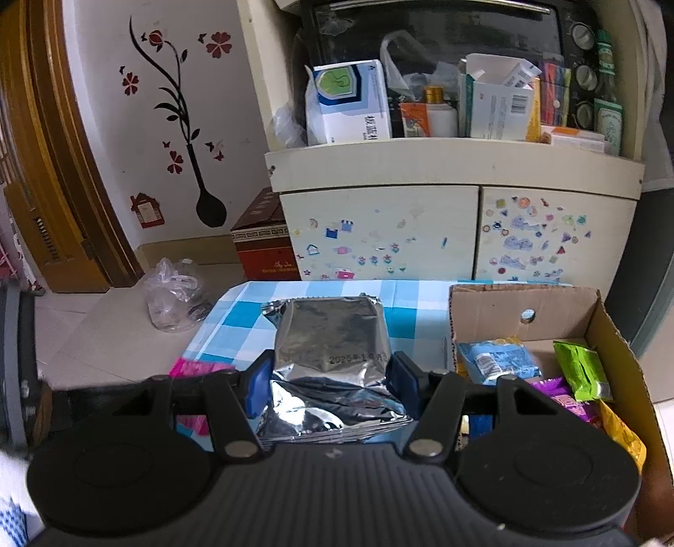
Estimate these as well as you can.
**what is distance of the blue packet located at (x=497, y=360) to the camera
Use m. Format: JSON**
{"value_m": 0.259}

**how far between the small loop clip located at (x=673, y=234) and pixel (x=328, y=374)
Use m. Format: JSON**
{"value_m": null}

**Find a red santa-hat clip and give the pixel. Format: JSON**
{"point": null}

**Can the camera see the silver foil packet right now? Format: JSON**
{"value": true}

